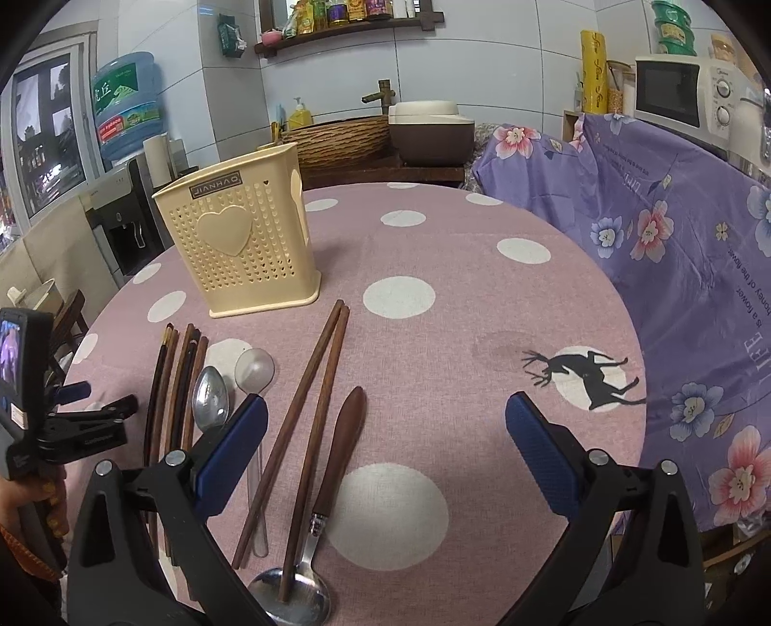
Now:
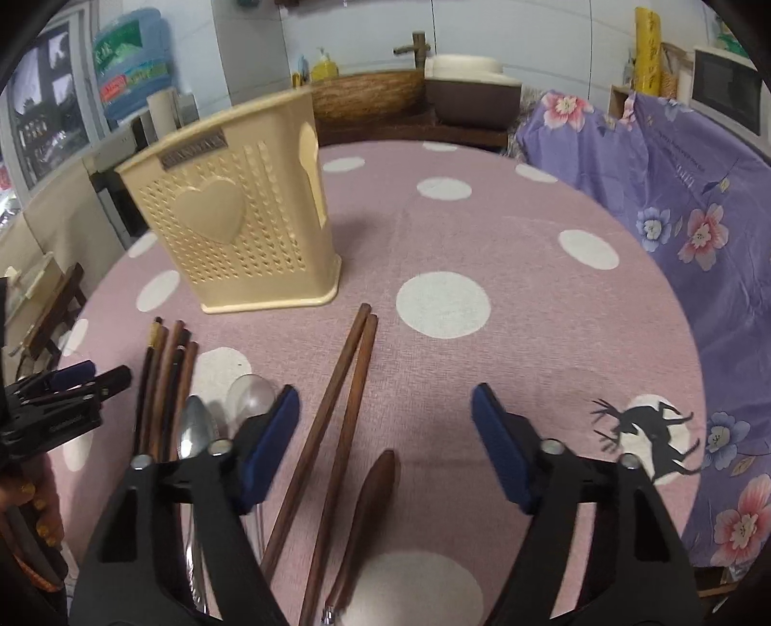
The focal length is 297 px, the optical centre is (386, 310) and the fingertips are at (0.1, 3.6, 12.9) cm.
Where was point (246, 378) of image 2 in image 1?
[250, 354]
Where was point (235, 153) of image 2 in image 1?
[247, 187]
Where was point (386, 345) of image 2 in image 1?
[355, 326]
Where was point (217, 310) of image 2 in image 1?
[222, 314]
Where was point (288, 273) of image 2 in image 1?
[282, 278]
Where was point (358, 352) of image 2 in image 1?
[335, 331]
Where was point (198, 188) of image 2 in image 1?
[218, 212]
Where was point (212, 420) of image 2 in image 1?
[223, 386]
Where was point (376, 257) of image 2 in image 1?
[347, 270]
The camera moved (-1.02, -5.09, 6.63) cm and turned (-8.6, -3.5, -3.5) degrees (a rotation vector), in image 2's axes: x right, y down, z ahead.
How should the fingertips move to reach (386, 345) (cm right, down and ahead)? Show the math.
In image 1: (355, 326)
Lens distortion: small
Corrected for the turn = (355, 326) rotated by (8.6, 3.5, 3.5) degrees = (374, 280)
Parallax in y = 280 - 345 = -65 px
Pixels from centre = 280 - 310 = -30 px
Depth = (focal length · move down - pixels from centre · move ahead) / parallax = (297 · (-5.09) - (-30) · 6.63) / (-65) = (-1511.73 - (-198.9)) / (-65) = -1312.83 / (-65) = 20.2 cm
Right of the camera = (x - centre x) · depth / focal length = (386 - 386) · 20.2 / 297 = 0.0 cm
Down from the camera = (y - centre y) · depth / focal length = (345 - 310) · 20.2 / 297 = 2.4 cm
From the fingertips = (right, down, depth) - fingertips = (0.0, 2.4, 20.2) - (0.1, 3.6, 12.9) = (-0.1, -1.2, 7.3) cm
Between the fingers? no
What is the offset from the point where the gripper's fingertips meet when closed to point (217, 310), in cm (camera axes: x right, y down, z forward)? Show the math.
In image 1: (222, 314)
Lens distortion: significant, but it mostly cancels in the depth
Corrected for the turn = (222, 314) rotated by (8.6, 3.5, 3.5) degrees = (245, 260)
Parallax in y = 260 - 310 = -50 px
Pixels from centre = 260 - 310 = -50 px
Depth = (focal length · move down - pixels from centre · move ahead) / parallax = (297 · (-5.09) - (-50) · 6.63) / (-50) = (-1511.73 - (-331.5)) / (-50) = -1180.23 / (-50) = 23.6 cm
Right of the camera ≈ -15.2 cm
Down from the camera ≈ 0.0 cm
From the fingertips = (right, down, depth) - fingertips = (-15.2, 0.0, 23.6) - (0.1, 3.6, 12.9) = (-15.3, -3.6, 10.7) cm
Between the fingers? no
